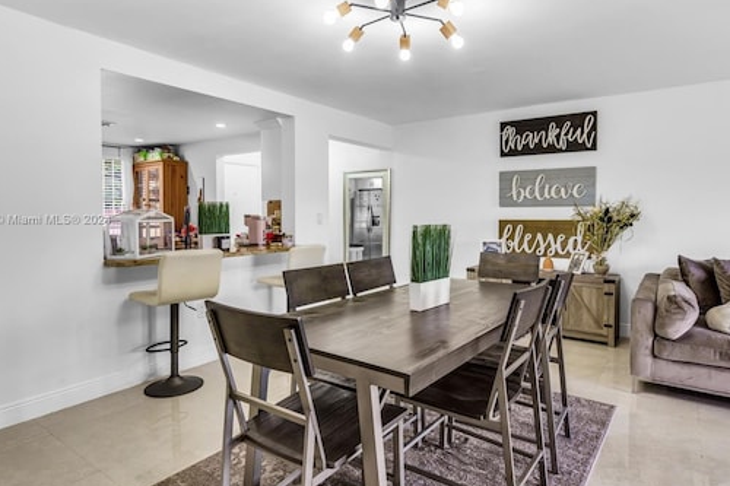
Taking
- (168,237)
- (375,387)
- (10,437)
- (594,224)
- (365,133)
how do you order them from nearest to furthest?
(375,387) < (10,437) < (168,237) < (594,224) < (365,133)

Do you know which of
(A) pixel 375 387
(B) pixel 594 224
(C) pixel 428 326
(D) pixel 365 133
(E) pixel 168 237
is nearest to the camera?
(A) pixel 375 387

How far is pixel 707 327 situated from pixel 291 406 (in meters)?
2.85

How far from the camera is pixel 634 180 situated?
4148 mm

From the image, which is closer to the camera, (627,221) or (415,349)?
(415,349)

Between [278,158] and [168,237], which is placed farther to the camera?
[278,158]

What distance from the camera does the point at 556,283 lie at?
2.09 meters

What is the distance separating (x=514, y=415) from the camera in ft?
8.68

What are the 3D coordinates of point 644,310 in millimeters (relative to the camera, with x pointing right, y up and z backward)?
(1904, -454, -2895)

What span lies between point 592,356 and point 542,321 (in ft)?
6.70

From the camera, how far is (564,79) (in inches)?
146

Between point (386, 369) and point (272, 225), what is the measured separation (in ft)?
11.4

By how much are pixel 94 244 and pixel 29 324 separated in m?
0.58

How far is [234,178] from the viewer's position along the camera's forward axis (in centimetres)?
718

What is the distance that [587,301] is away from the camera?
4.06 metres

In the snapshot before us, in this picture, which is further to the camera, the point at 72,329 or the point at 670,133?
the point at 670,133

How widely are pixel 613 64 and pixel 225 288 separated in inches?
146

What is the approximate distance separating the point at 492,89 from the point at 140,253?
3332 millimetres

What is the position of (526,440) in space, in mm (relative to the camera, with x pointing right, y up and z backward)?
(796, -964, -2160)

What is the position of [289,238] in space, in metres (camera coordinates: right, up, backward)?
(-0.74, 0.05, -4.40)

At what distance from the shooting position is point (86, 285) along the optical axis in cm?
303

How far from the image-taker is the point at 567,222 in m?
4.52

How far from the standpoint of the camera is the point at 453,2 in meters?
2.08
